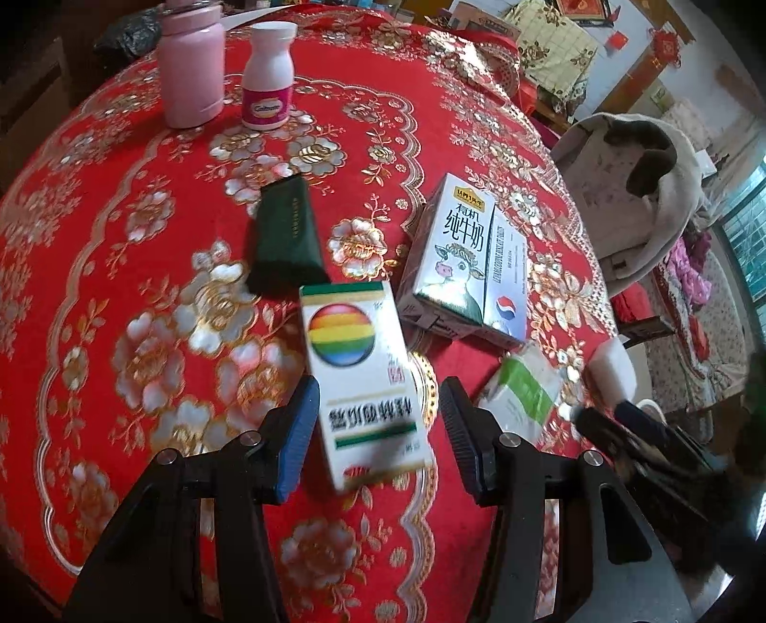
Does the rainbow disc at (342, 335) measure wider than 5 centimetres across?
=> no
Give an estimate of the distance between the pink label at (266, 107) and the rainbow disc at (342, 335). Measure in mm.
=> 220 millimetres
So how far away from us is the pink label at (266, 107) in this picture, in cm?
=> 20.4 centimetres
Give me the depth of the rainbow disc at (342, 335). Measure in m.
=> 0.144 metres
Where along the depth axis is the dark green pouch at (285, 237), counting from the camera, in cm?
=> 16.1 centimetres
